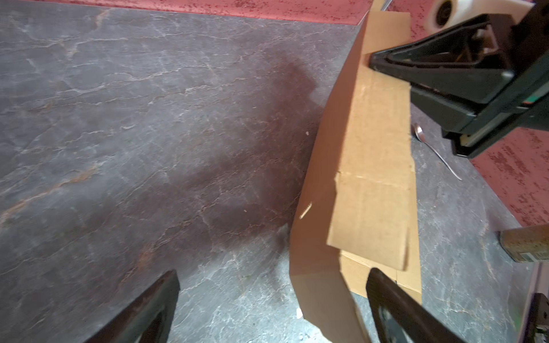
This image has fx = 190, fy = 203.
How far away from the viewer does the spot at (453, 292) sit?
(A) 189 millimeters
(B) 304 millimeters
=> B
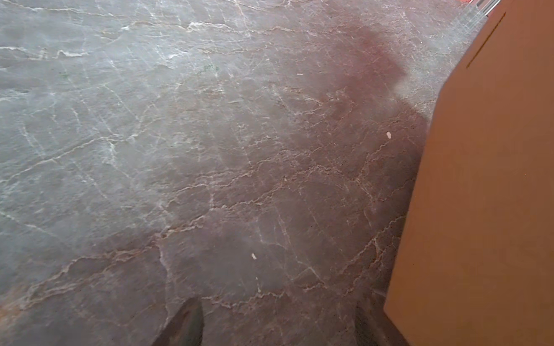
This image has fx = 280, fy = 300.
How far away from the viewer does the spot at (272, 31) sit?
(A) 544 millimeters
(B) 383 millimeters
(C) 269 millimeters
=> C
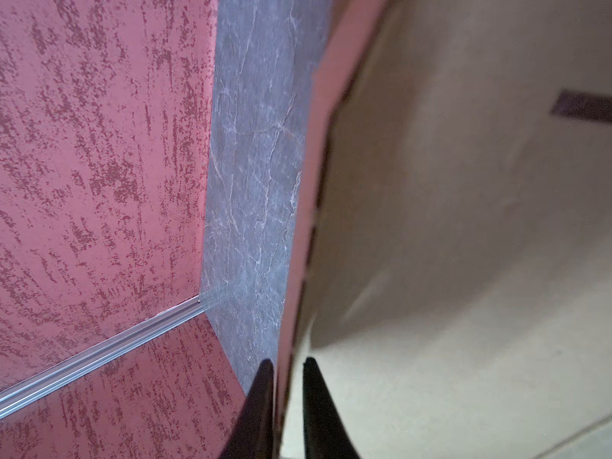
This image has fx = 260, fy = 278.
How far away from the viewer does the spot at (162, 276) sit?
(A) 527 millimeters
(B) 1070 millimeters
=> A
